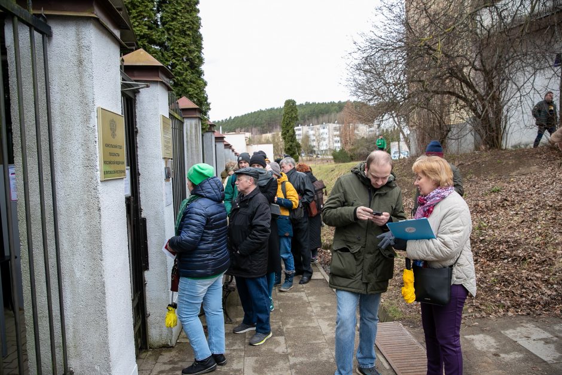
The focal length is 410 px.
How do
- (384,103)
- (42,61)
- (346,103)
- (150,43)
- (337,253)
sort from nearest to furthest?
(42,61) < (337,253) < (150,43) < (384,103) < (346,103)

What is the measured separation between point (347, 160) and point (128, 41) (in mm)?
33683

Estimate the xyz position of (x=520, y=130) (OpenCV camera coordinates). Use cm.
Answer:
(784, -188, 1341)

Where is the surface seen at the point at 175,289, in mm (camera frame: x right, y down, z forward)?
(-978, 942, 3799)

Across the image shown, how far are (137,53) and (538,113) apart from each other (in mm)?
10654

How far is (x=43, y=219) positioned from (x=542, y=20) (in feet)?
34.5

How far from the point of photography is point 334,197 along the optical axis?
3496 millimetres

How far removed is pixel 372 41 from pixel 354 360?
30.3ft

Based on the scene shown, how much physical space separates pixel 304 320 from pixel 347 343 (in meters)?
1.70

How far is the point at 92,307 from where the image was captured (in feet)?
8.77

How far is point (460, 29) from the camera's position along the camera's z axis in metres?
9.19

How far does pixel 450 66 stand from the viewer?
415 inches

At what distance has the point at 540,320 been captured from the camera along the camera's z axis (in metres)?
4.60

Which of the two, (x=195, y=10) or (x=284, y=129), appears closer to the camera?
(x=195, y=10)

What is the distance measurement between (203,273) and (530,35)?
967 centimetres

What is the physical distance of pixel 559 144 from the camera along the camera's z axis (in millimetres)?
3346

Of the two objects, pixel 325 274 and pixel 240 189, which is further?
pixel 325 274

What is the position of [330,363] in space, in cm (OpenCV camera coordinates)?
(48, 167, 390)

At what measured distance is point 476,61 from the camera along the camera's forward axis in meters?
11.0

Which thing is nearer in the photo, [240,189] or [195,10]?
[240,189]

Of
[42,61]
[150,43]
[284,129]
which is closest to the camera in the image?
[42,61]

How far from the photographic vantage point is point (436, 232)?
2.95m

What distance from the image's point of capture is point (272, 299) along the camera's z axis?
5.69m
